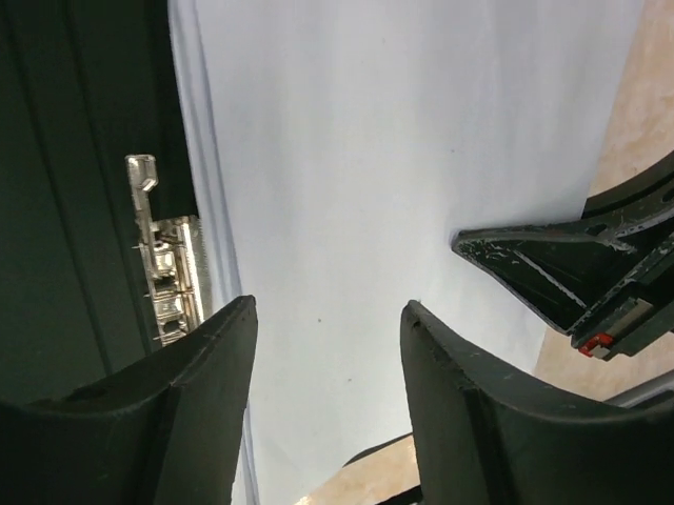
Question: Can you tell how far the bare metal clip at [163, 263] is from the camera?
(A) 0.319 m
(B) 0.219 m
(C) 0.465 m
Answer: (B)

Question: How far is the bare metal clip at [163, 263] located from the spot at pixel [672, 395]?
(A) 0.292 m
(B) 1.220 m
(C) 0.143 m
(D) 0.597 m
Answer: (D)

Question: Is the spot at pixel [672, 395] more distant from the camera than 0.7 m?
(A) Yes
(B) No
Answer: (B)

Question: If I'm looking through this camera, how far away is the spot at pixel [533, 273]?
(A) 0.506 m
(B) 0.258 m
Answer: (B)

